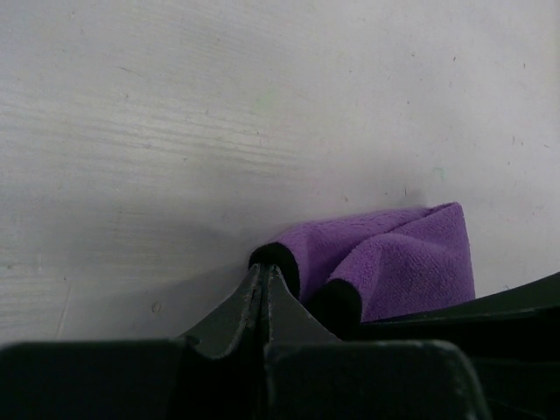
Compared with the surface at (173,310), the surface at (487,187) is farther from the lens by 0.126 meters.
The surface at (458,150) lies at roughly 0.246 meters from the camera.
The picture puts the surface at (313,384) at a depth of 0.031 meters.
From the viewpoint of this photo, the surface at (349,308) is 0.143 meters away.
